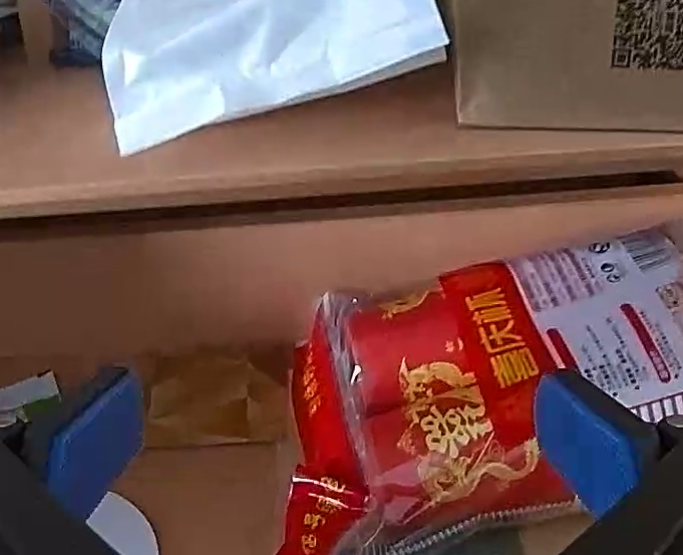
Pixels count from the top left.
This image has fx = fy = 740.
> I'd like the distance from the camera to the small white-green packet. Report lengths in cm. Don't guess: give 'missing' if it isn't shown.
41.3
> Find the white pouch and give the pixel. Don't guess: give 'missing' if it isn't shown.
[276, 0]
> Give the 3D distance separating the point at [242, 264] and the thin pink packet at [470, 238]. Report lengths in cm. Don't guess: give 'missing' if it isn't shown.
missing
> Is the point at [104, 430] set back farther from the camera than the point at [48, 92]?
Nope.
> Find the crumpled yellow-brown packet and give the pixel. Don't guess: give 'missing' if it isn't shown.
[215, 395]
